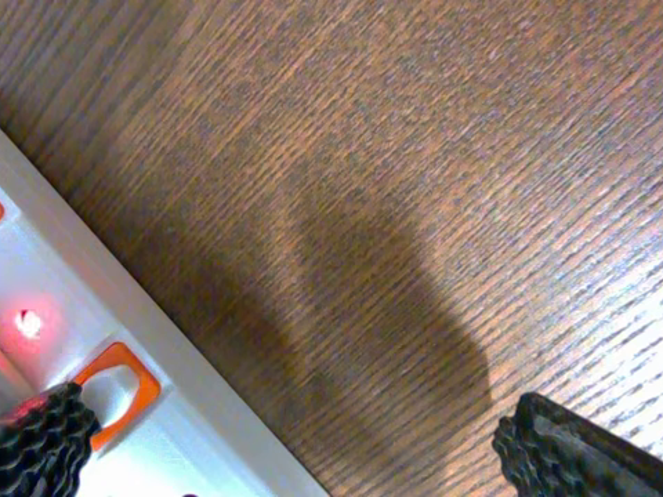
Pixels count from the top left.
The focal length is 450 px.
[request] What's the distance to the socket near (209, 428) from the camera position?
(A) 0.060 meters
(B) 0.036 meters
(C) 0.099 meters
[reply] (C) 0.099 meters
[request] Tell me if the point at (31, 131) is nearer to the camera than 0.21 meters.
(A) Yes
(B) No
[reply] (A) Yes
[request] From the point at (575, 446), how far is the orange-framed switch near (112, 387)?
(A) 0.091 meters
(B) 0.180 meters
[reply] (A) 0.091 meters
[request] Could you estimate how far the orange-framed switch near (112, 387) is from the camera?
(A) 0.338 meters
(B) 0.096 meters
(C) 0.051 meters
(D) 0.180 meters
[reply] (B) 0.096 meters
